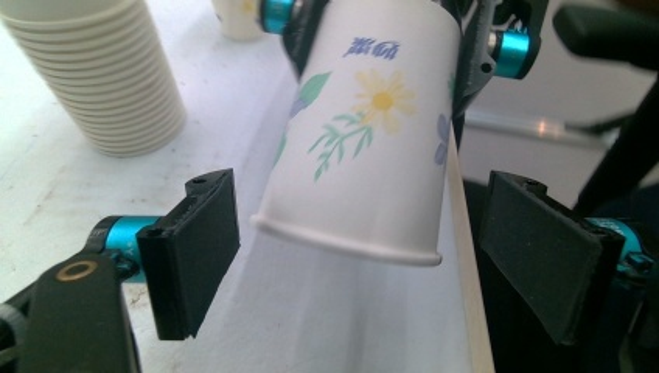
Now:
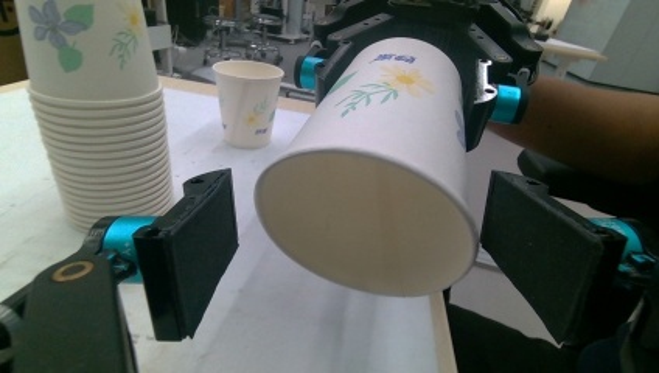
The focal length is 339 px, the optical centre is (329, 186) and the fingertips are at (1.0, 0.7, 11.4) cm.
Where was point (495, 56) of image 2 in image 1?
out of view
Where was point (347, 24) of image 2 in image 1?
out of view
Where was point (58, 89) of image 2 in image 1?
[32, 11]
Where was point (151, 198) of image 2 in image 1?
[163, 115]
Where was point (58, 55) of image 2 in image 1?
out of view
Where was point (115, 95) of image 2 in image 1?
[94, 10]
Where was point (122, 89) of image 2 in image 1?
[98, 1]
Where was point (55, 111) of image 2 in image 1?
[37, 37]
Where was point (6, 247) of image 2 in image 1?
[46, 178]
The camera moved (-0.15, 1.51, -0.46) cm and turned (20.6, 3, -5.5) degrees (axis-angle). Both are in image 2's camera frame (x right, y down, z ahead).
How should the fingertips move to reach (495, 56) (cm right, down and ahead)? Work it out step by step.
Same point in image 1: out of view, so can't triangulate
Depth ≈ 15.0 cm
Right of the camera = (x − centre x) × depth / focal length = (495 − 329) × 15.0 / 339 = 7.3 cm
Down from the camera = (y − centre y) × depth / focal length = (56 − 186) × 15.0 / 339 = -5.8 cm
Offset = (right, down, depth) − fingertips = (7.3, -5.8, 15.0) − (1.0, 0.7, 11.4) = (6.3, -6.5, 3.6) cm
Is that point where the fingertips would close? no
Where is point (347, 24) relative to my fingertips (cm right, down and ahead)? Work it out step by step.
Same point in image 1: out of view, so can't triangulate
Depth ≈ 18.7 cm
Right of the camera = (x − centre x) × depth / focal length = (347 − 329) × 18.7 / 339 = 1.0 cm
Down from the camera = (y − centre y) × depth / focal length = (24 − 186) × 18.7 / 339 = -8.9 cm
Offset = (right, down, depth) − fingertips = (1.0, -8.9, 18.7) − (1.0, 0.7, 11.4) = (0.0, -9.6, 7.3) cm
Is that point where the fingertips would close? no
